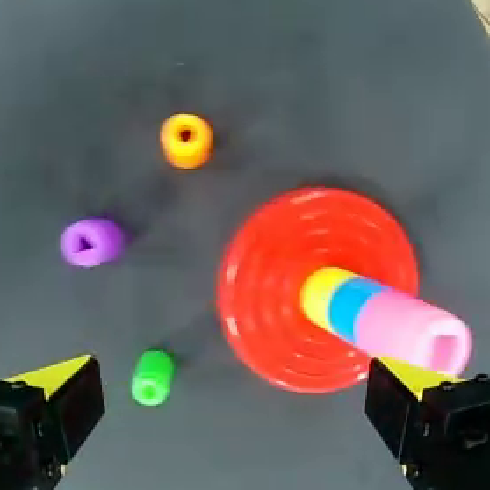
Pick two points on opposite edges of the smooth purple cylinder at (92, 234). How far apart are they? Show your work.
Physical size ≈ 3.1 cm
Edges: (92, 218), (92, 266)
Size in the image = 266 − 218 = 48 px
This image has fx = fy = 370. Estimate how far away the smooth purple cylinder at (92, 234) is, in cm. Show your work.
Distance = focal length × physical size / size in the image = 370 × 3.1 / 48 = 23.9 cm
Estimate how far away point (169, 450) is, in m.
0.288
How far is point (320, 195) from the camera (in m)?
0.282
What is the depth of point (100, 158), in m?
0.278
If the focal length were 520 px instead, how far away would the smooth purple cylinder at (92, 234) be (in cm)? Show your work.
Distance = focal length × physical size / size in the image = 520 × 3.1 / 48 = 33.6 cm
